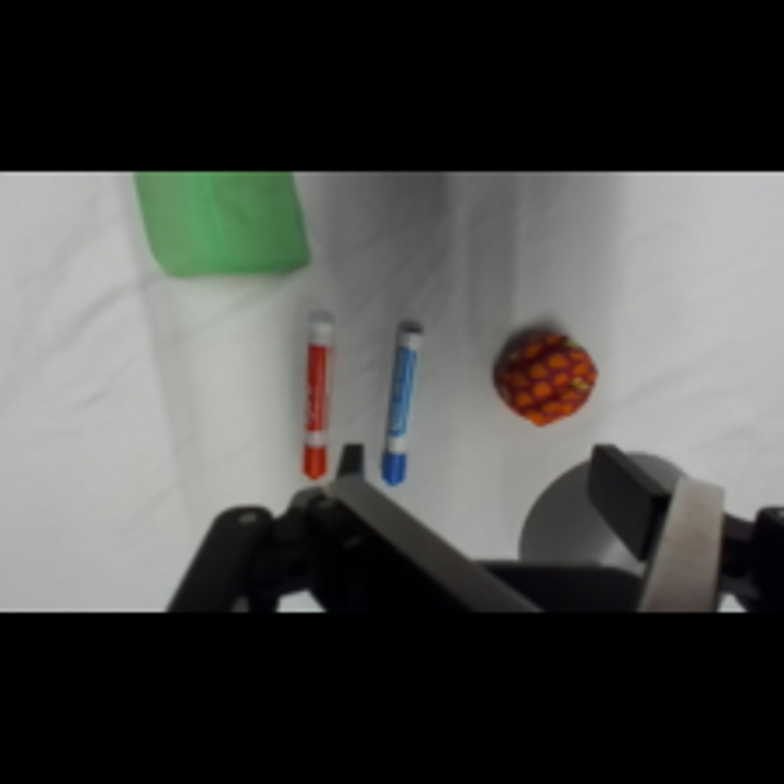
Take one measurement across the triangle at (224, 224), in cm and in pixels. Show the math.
Actual span ≈ 9.9 cm
Opposite edges: (145, 224), (302, 224)
Apparent span = 302 - 145 = 157 px
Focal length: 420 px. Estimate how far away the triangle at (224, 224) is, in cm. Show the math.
Depth = focal length · actual span / apparent span = 420 · 9.9 / 157 = 26.5 cm
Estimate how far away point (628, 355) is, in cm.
33.6
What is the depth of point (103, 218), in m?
0.28
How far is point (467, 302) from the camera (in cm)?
31.5
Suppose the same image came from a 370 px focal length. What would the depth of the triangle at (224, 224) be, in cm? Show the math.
Depth = focal length · actual span / apparent span = 370 · 9.9 / 157 = 23.3 cm
